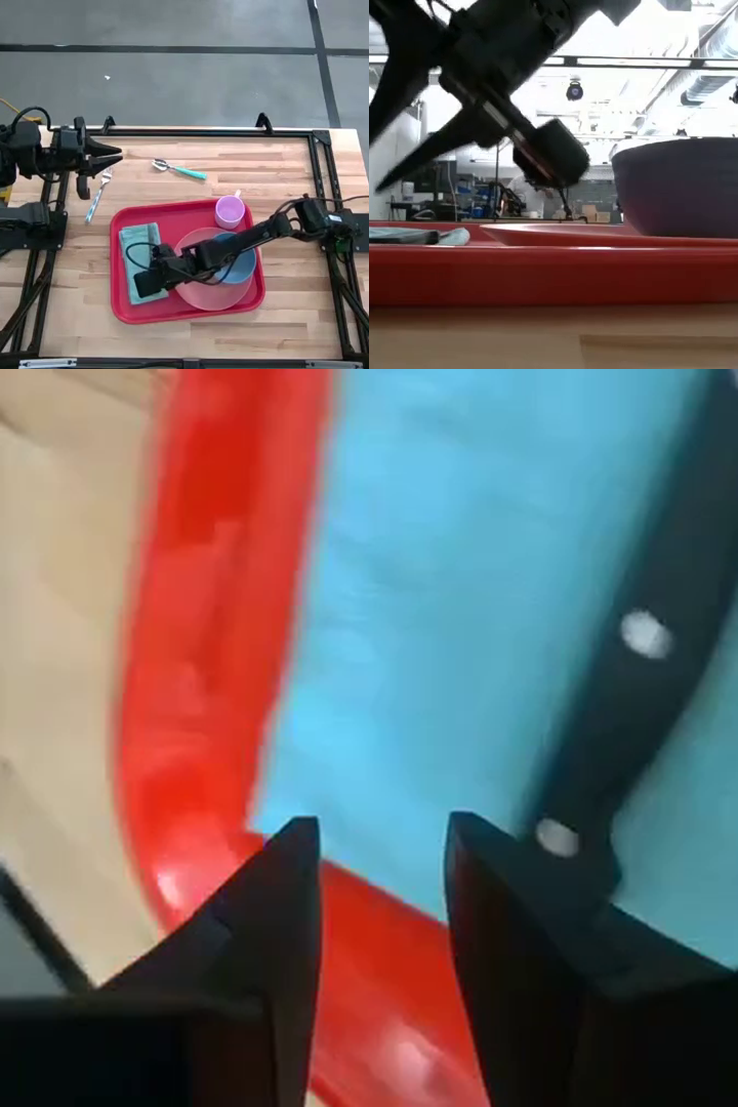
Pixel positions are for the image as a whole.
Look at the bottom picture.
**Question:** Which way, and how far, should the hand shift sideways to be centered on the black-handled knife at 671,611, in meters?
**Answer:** It's 0.049 m to the right.

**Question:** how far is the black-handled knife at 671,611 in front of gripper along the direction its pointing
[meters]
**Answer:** 0.020 m or so.

